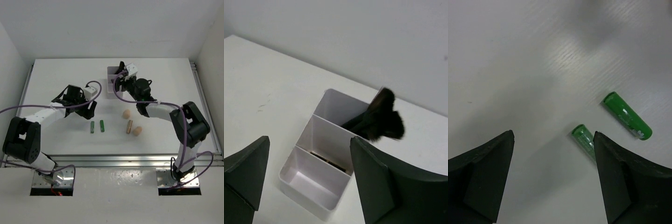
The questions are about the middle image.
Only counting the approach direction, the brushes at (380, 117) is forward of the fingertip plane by 65 millimetres.
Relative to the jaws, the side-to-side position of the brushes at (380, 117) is 87 millimetres to the right.
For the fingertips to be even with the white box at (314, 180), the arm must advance 45 millimetres.
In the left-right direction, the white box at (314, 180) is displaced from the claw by 6 millimetres to the right.
